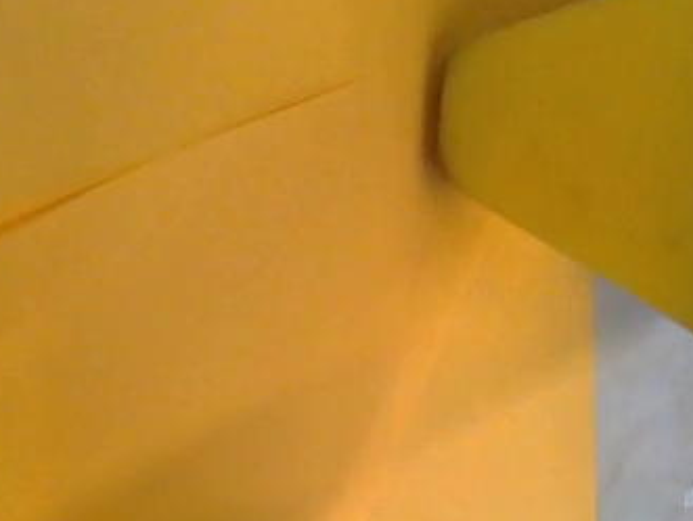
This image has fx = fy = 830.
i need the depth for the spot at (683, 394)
15.5 cm
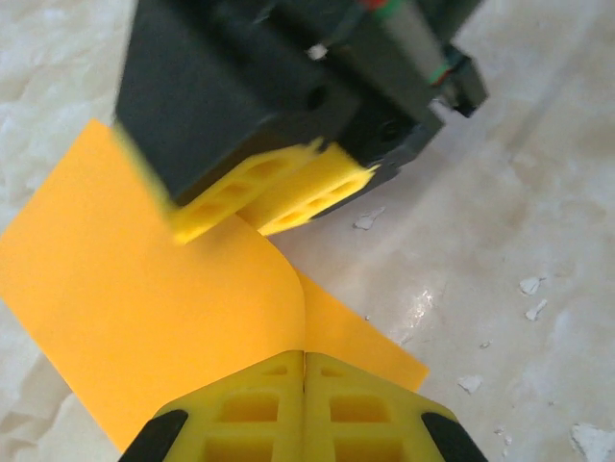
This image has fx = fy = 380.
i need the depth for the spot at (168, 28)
8.9 cm
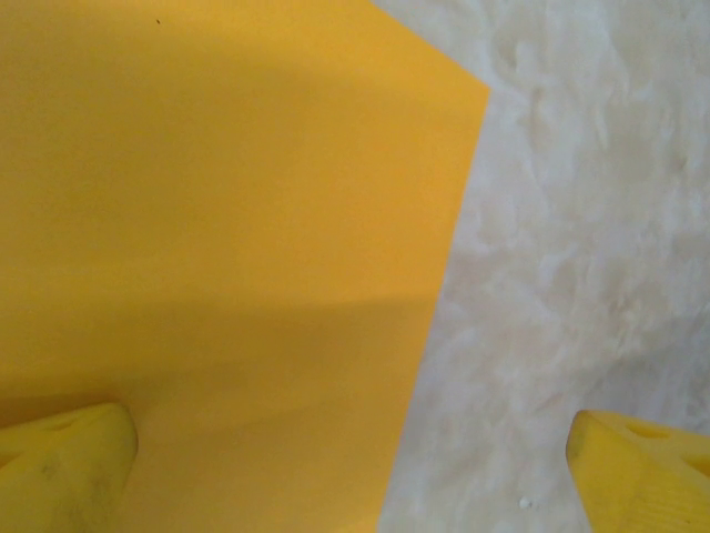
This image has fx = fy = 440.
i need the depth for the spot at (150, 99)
8.9 cm
